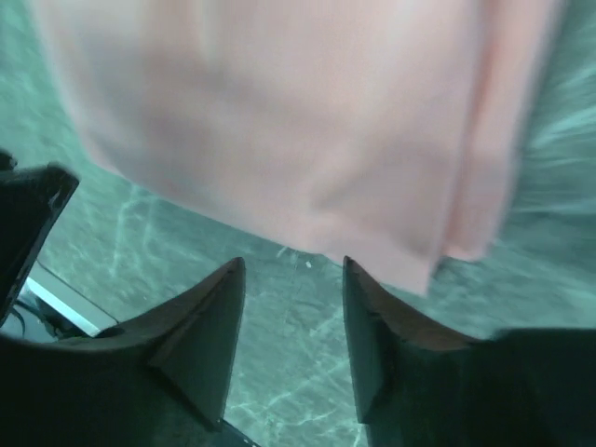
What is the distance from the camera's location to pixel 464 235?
0.162 m

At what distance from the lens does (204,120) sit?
180 mm

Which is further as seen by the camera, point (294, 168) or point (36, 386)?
point (294, 168)

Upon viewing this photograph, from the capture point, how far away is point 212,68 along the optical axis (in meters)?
0.167

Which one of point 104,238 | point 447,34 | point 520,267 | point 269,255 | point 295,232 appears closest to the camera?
point 447,34

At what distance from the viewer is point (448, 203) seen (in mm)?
151

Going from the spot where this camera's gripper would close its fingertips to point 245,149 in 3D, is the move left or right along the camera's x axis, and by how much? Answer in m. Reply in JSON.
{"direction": "left", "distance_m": 0.024}

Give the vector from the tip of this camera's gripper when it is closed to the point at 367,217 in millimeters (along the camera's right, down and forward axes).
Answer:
(33, -20, 17)

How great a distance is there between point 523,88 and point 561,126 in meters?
0.023

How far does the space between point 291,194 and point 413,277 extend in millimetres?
71

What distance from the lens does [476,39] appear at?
0.116 meters

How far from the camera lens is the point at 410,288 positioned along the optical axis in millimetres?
176

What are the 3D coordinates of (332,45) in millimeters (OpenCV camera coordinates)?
(10, -65, 134)

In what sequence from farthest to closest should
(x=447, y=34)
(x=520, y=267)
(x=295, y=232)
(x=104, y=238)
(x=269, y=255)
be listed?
(x=104, y=238)
(x=269, y=255)
(x=295, y=232)
(x=520, y=267)
(x=447, y=34)

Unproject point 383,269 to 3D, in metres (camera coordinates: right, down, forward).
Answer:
(0.038, 0.023, 0.178)

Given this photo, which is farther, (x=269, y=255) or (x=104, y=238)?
(x=104, y=238)

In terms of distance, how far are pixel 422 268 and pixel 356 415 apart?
0.157 metres

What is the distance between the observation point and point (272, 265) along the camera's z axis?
9.47 inches

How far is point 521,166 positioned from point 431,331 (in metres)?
0.099

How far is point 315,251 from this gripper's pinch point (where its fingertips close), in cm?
4.3

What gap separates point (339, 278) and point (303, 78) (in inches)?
4.60

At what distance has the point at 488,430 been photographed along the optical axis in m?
0.037

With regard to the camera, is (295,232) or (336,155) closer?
(336,155)

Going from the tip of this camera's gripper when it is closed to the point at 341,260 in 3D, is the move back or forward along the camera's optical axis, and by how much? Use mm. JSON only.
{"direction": "forward", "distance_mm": 38}

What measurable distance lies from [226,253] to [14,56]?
0.231 meters

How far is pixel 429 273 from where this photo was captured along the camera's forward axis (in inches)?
6.63

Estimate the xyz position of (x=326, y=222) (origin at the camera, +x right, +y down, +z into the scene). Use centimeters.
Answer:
(1.0, 0.0, 17.8)
